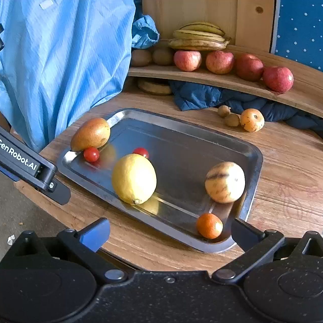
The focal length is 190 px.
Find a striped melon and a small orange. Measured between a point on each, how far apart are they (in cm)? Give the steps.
Striped melon: pixel (224, 182), depth ≈ 21.2 cm
Small orange: pixel (208, 226), depth ≈ 19.4 cm
Difference across the image ≈ 5.1 cm
Depth difference = 21.2 - 19.4 = 1.8 cm
Total distance = √(difference across the image² + depth difference²) = √(5.1² + 1.8²) = 5.4 cm
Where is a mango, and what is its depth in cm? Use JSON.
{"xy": [91, 133], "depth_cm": 28.2}
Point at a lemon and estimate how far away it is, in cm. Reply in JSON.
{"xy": [134, 179], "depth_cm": 20.7}
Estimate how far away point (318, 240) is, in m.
0.069
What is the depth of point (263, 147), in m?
0.313
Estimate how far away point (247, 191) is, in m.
0.235
